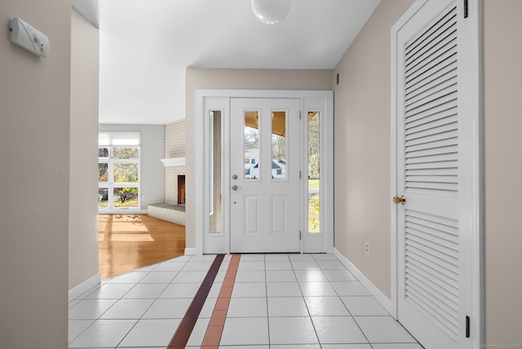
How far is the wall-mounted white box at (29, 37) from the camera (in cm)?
114.0
